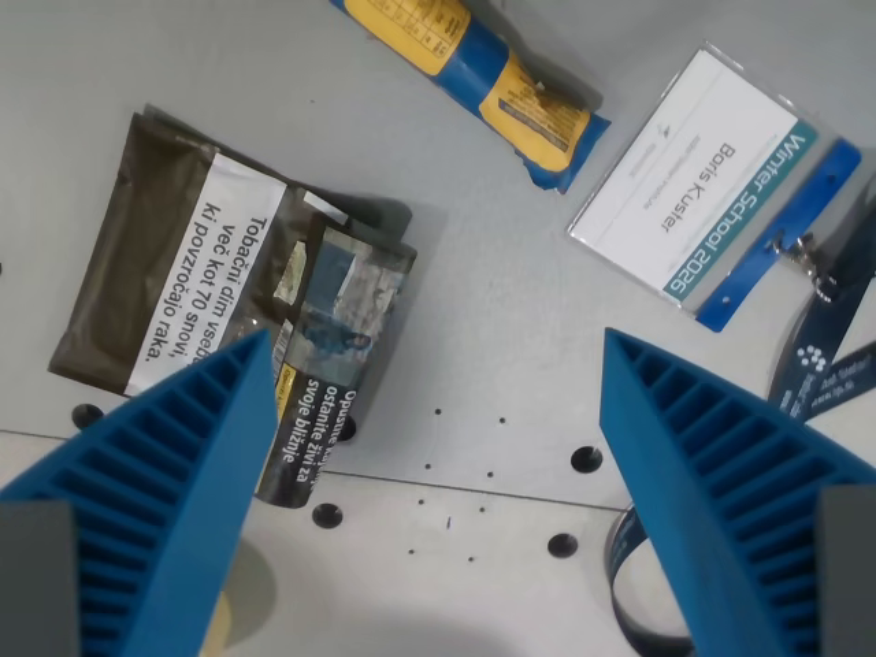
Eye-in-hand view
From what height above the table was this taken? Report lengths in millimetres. ~398 mm
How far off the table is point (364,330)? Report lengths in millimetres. ~33 mm
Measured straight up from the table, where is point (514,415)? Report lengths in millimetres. ~0 mm
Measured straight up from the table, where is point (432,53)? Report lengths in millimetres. ~31 mm
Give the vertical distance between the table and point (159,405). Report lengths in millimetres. ~293 mm
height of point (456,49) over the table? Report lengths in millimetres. ~32 mm
